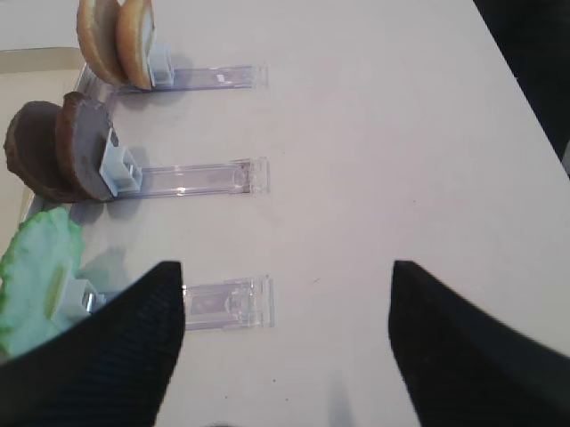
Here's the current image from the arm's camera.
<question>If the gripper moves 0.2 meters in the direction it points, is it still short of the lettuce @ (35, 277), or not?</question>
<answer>No.</answer>
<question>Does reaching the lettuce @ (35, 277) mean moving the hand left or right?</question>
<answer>Left.</answer>
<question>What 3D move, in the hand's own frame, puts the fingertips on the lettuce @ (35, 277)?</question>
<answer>Left: 0.157 meters, down: 0.078 meters, forward: 0.134 meters.</answer>
